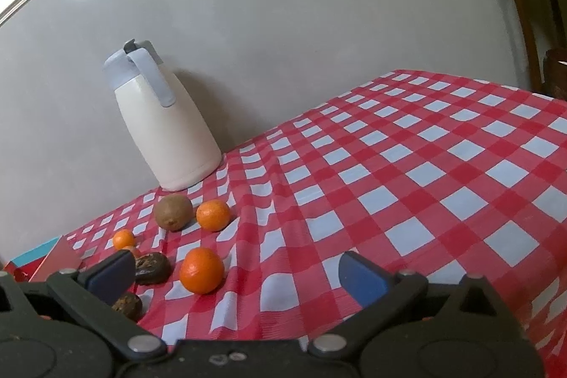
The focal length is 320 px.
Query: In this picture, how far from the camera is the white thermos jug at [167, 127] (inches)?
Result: 19.2 in, roughly.
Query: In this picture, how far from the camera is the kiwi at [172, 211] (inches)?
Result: 15.2 in, roughly.
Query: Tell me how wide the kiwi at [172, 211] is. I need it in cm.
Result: Roughly 5.2 cm.
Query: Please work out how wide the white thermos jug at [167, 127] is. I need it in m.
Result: I'd estimate 0.115 m.
